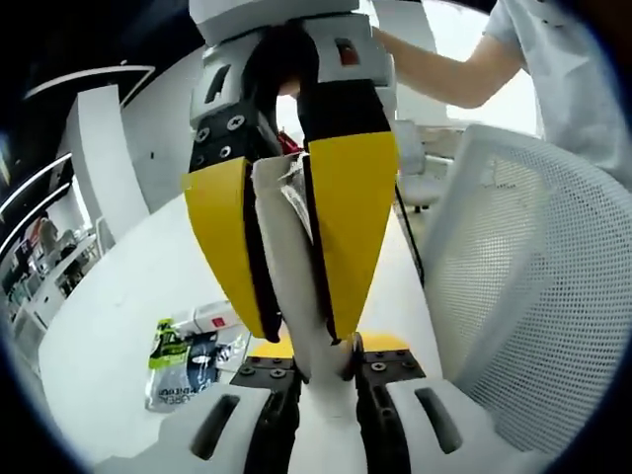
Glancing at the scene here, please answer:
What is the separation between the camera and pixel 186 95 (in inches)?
74.95

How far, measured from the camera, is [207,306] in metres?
0.225

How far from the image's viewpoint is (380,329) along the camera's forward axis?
20.0 centimetres

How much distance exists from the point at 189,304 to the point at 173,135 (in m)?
3.104

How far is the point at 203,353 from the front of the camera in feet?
0.628

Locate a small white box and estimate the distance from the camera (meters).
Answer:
(210,316), 0.212 meters

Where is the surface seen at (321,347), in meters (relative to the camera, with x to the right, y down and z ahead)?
(0.000, 0.038, 0.066)

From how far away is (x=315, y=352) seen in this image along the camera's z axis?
6.6cm

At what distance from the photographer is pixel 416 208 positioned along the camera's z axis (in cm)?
156.2

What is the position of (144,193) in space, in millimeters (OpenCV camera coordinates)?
(-3012, -751, 2590)

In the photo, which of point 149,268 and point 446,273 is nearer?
point 446,273

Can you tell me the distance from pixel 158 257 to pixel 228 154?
22.51 inches

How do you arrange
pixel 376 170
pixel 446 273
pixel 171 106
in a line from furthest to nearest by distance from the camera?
pixel 171 106
pixel 446 273
pixel 376 170

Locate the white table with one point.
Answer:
(108, 306)

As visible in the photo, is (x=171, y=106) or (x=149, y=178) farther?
(x=149, y=178)

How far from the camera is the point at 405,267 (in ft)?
0.894

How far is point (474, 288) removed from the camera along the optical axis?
157mm

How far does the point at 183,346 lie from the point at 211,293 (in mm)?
105

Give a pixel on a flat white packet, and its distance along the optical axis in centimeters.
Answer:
(289, 260), 4.9 centimeters

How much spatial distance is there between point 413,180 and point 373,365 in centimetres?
178.3
